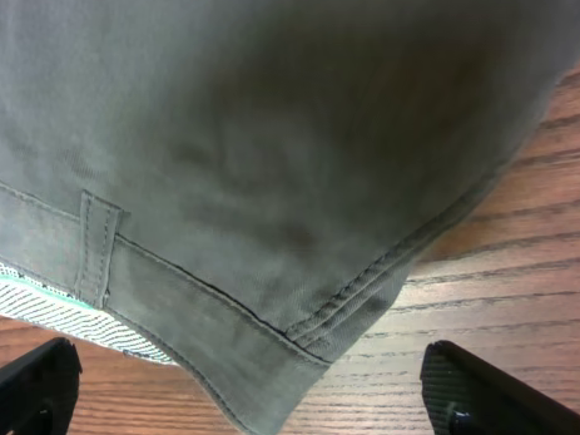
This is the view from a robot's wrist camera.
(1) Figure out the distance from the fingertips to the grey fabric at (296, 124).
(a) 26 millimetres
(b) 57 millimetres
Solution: (b)
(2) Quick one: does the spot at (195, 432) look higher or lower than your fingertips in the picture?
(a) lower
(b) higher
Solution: (a)
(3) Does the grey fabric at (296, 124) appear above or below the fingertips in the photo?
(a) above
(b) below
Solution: (a)
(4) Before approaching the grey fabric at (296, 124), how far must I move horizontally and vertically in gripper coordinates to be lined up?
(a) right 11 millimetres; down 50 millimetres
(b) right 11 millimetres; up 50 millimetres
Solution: (b)
